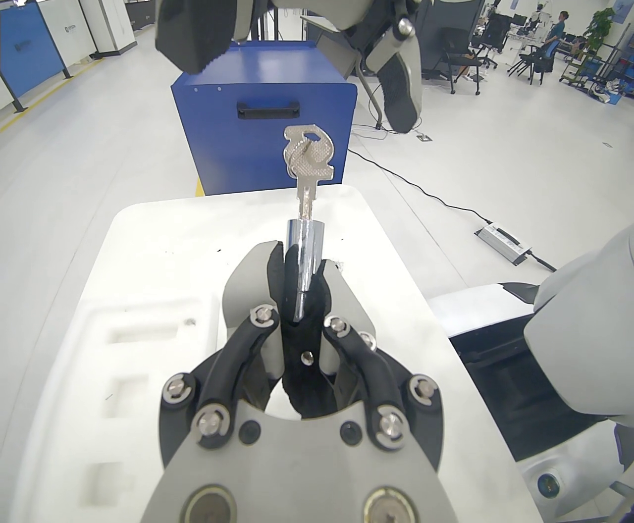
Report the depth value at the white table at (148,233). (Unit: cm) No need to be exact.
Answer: 50cm
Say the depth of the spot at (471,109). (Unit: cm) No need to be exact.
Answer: 283cm
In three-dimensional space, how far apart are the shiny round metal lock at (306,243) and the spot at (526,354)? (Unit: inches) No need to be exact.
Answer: 32in
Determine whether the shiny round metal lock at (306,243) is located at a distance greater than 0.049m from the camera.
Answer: Yes
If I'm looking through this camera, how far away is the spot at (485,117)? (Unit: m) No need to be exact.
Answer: 2.69m
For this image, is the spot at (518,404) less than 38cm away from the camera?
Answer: No
